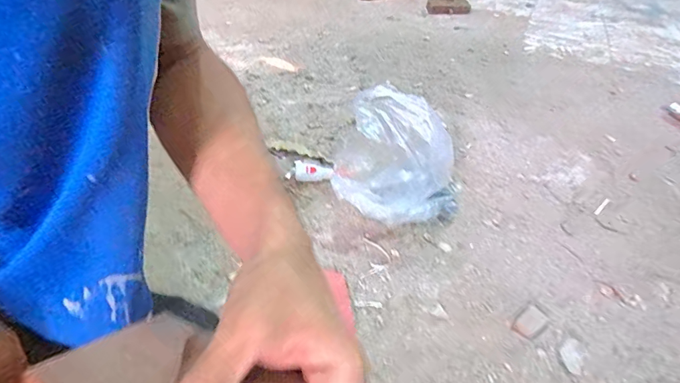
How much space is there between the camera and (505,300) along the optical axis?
0.513 meters

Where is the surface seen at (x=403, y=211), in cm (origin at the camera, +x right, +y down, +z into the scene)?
(9.0, 2.9, 59.3)

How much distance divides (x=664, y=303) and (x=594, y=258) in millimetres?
97

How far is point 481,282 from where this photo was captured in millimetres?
541

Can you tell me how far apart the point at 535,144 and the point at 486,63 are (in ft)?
1.848

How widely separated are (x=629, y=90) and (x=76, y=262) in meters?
1.485

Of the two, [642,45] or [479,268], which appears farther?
[642,45]

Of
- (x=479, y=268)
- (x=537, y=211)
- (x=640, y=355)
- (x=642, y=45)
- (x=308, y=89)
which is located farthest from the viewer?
(x=642, y=45)

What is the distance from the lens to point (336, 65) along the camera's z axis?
1229 millimetres

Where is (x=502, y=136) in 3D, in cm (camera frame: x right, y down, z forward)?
(35.7, -12.1, 91.0)

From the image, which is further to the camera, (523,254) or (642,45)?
(642,45)

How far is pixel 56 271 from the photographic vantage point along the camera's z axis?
1.077 feet

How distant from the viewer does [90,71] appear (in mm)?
264

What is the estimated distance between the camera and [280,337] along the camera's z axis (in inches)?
8.11

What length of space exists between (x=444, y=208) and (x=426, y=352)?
0.801ft

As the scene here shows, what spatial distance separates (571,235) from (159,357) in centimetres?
59.8

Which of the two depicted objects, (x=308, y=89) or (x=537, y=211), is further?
(x=308, y=89)

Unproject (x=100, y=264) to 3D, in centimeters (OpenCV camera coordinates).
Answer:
(-17.1, 5.2, 31.7)

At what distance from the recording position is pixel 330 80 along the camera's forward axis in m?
1.125

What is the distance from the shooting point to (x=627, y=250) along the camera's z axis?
60.5cm

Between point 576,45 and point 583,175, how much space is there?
1.232m

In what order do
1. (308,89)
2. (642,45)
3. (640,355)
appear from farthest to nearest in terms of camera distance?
(642,45)
(308,89)
(640,355)

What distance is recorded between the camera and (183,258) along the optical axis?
0.557m
